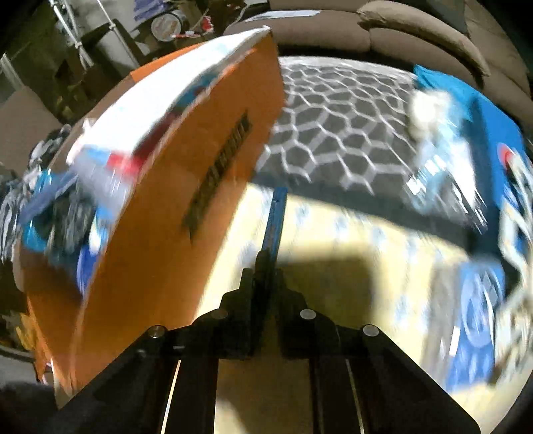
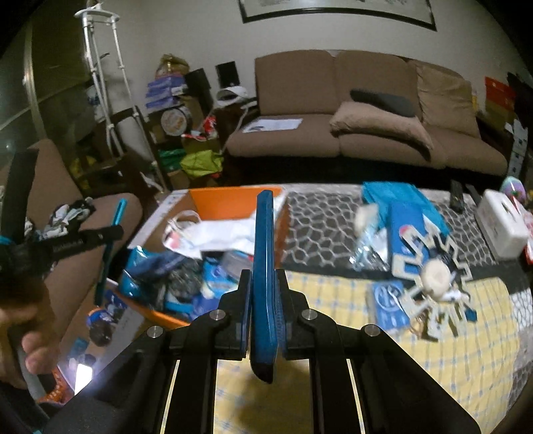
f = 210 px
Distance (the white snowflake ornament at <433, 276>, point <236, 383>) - 13.0 in
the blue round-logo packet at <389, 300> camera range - 9.6 in
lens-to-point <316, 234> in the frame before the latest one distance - 5.4 in
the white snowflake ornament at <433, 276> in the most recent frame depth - 9.0 in
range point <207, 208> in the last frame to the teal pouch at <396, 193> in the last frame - 18.3 in
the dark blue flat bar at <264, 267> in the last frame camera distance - 4.6 in
